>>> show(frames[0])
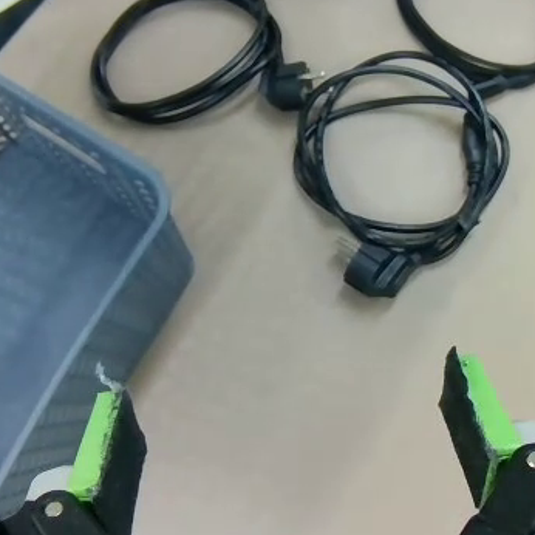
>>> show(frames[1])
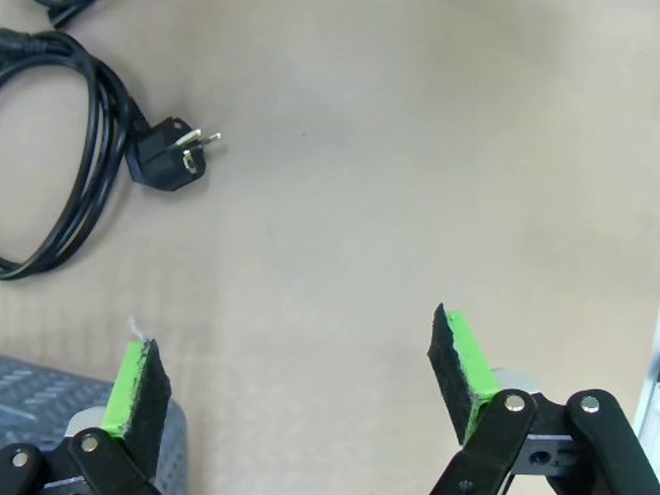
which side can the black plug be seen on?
left
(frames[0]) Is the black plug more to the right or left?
right
